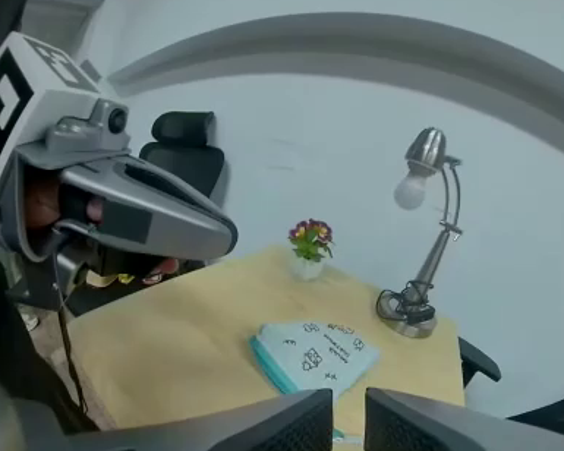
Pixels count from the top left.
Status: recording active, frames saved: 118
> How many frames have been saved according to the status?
The status says 118 frames have been saved.
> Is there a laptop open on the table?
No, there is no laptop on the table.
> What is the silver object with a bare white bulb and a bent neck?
It is a desk lamp.
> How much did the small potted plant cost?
The photo can't show what the potted plant cost, so I can't tell.
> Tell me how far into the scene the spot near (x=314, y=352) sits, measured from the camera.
25.5 cm
